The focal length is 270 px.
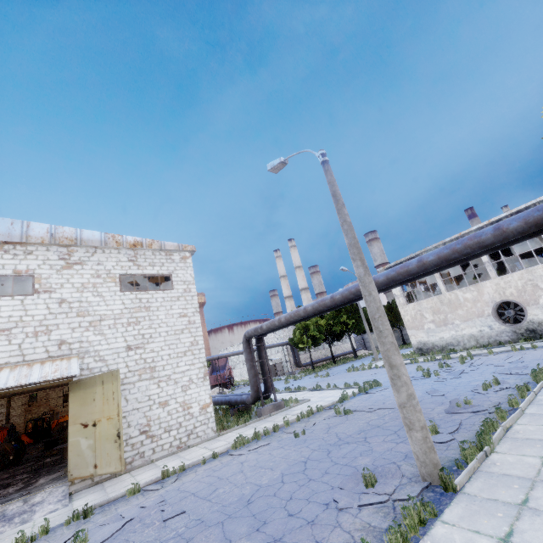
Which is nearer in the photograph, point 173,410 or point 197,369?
point 173,410

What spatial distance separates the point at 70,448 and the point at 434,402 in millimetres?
15427

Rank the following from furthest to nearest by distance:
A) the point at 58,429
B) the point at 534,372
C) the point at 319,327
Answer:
the point at 319,327 → the point at 58,429 → the point at 534,372

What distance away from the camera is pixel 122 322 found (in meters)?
14.3

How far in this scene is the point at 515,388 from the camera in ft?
35.7

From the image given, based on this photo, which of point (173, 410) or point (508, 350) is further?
point (508, 350)

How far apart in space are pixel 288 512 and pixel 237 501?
175 centimetres

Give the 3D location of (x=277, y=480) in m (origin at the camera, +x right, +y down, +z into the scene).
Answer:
(0.18, 5.92, 7.68)

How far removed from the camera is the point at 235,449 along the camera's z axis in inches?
449

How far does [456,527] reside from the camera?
4465mm

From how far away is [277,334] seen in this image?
48.4 meters

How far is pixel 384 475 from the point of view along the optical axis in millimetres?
6543

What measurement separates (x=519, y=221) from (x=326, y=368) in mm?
35989

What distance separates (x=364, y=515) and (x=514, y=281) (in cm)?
2470

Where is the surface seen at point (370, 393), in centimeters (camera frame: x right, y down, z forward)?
(580, 714, 1593)

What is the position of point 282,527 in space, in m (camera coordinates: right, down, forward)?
(0.23, 5.21, 5.53)

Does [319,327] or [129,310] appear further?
[319,327]

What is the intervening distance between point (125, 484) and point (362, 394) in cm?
1261

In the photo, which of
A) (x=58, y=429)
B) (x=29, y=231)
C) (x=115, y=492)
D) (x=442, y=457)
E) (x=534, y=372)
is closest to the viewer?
(x=442, y=457)

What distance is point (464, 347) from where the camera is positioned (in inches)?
972

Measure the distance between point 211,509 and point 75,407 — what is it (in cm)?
847

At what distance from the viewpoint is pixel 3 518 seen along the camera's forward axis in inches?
362

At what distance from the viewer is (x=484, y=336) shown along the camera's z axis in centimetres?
2353
